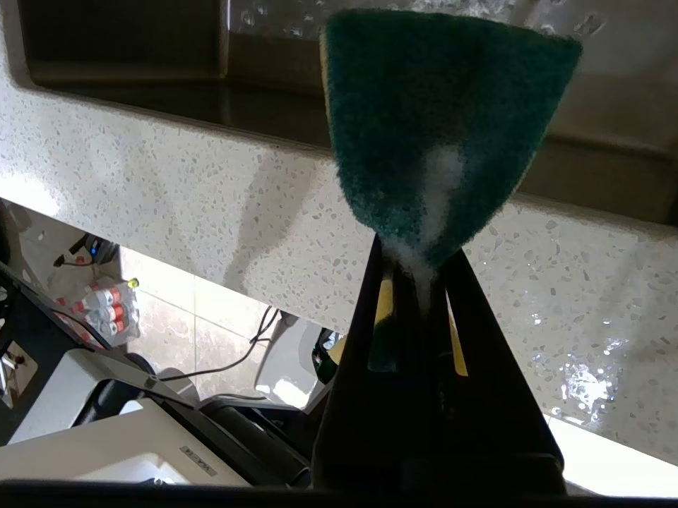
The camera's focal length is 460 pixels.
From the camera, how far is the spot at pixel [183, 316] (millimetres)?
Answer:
Maybe 1683 millimetres.
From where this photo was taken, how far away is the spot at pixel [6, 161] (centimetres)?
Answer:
40.3 centimetres.
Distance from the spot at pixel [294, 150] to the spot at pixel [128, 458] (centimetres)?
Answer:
They're about 28.4 centimetres apart.
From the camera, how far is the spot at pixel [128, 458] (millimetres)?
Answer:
I'd estimate 369 millimetres.
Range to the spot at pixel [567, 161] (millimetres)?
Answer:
The camera is 310 millimetres from the spot at pixel [567, 161].
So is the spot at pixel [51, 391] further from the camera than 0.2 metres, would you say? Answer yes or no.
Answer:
Yes.
